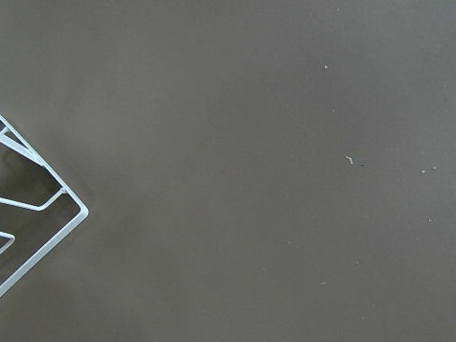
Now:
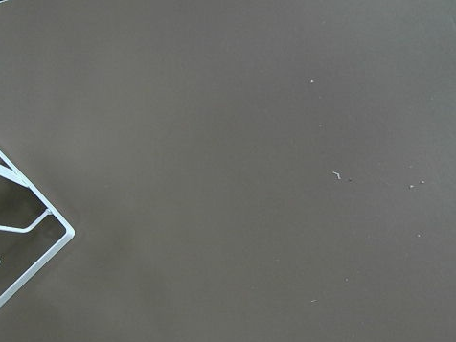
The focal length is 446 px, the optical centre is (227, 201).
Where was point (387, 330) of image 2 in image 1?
[397, 312]
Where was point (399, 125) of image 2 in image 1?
[411, 112]
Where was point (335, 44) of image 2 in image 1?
[350, 31]
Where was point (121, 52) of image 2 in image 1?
[137, 35]
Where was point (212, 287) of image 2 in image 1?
[224, 268]
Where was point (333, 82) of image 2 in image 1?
[347, 68]
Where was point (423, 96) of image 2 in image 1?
[436, 83]
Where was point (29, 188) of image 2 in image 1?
[44, 167]
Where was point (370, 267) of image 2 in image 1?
[381, 250]
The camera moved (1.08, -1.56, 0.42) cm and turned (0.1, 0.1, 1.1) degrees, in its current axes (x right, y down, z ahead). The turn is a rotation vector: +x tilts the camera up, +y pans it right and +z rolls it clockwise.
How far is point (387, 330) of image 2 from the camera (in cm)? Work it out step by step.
Match in image 1: (397, 312)
Lens distortion: small
With the camera's turn undone = (397, 312) rotated by (-0.1, -0.1, -1.1) degrees = (398, 309)
Disparity in y = 309 − 330 = -21 px
Pixels from centre = 309 − 201 = 108 px
Depth = (focal length × move down − pixels from centre × move ahead) ÷ disparity = (446 × (-1.56) − 108 × 0.42) ÷ (-21) = (-695.76 − 45.36) ÷ (-21) = -741.12 ÷ (-21) = 35.3 cm
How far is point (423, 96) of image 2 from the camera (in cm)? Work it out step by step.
Match in image 1: (436, 83)
Lens distortion: small
With the camera's turn undone = (436, 83) rotated by (-0.1, -0.1, -1.1) degrees = (433, 80)
Disparity in y = 80 − 96 = -16 px
Pixels from centre = 80 − 201 = -121 px
Depth = (focal length × move down − pixels from centre × move ahead) ÷ disparity = (446 × (-1.56) − (-121) × 0.42) ÷ (-16) = (-695.76 − (-50.82)) ÷ (-16) = -644.94 ÷ (-16) = 40.3 cm
